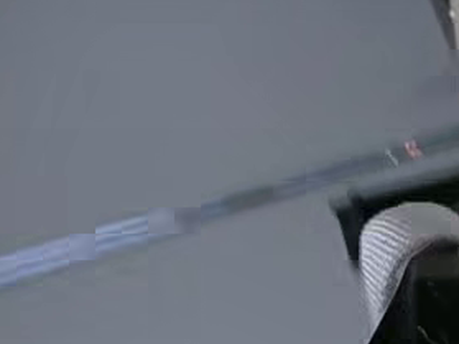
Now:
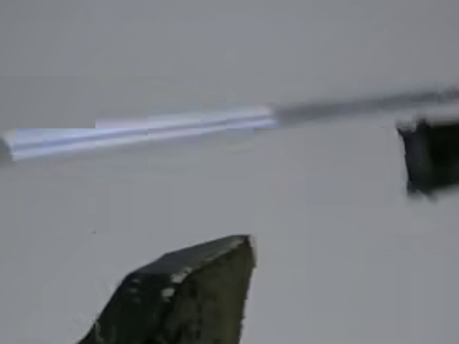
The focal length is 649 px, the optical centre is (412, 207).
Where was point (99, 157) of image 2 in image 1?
[29, 284]
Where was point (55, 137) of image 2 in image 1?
out of view
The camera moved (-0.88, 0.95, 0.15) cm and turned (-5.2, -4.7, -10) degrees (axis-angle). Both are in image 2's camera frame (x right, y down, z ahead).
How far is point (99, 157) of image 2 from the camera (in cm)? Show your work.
Match in image 1: (29, 284)
Lens distortion: too large to triangulate
Depth ≈ 97.3 cm
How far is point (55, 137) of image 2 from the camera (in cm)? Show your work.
Match in image 1: out of view, so can't triangulate
Depth ≈ 98.4 cm
